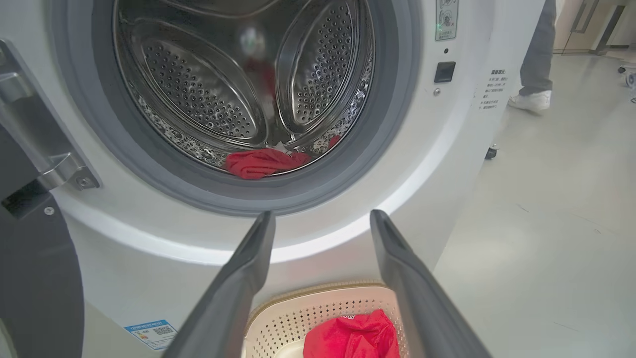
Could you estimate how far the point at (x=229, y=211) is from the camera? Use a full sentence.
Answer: The depth of the point at (x=229, y=211) is 29.4cm.
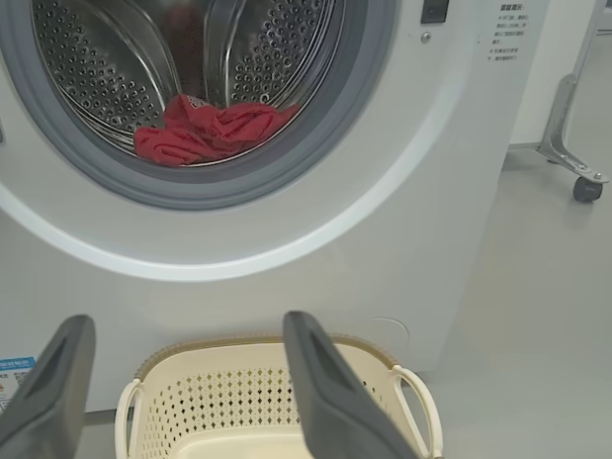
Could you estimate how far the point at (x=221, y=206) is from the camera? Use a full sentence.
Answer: The depth of the point at (x=221, y=206) is 46.3cm.
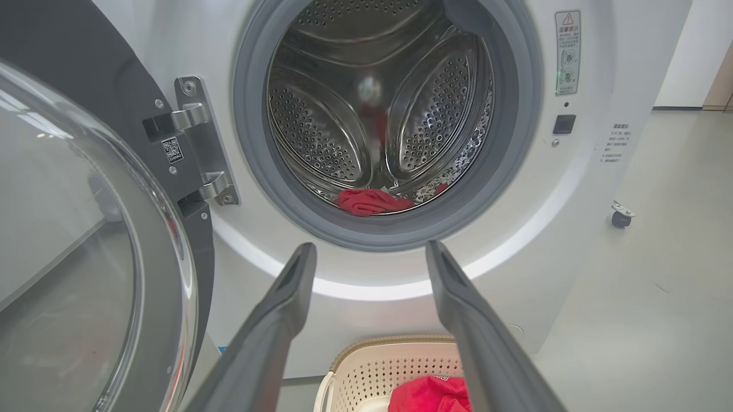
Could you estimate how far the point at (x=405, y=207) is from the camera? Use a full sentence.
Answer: The depth of the point at (x=405, y=207) is 40.5cm.
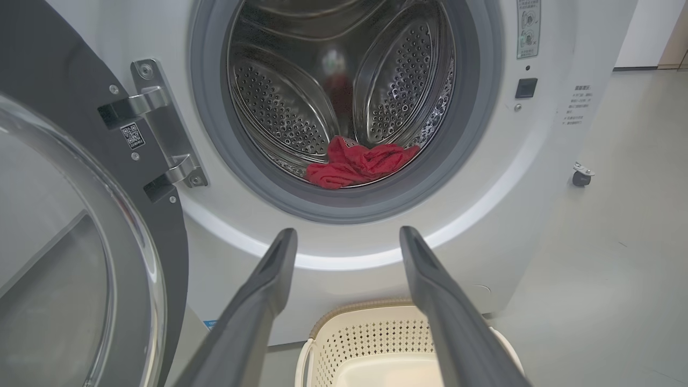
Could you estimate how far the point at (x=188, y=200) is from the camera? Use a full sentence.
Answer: The depth of the point at (x=188, y=200) is 31.1cm.
